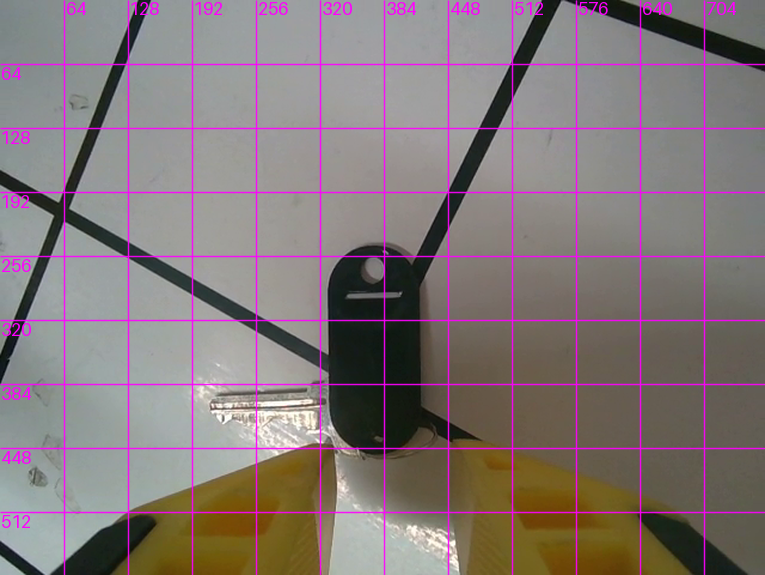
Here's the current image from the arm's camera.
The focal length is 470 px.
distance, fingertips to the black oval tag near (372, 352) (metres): 0.028
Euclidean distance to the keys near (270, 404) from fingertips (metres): 0.041
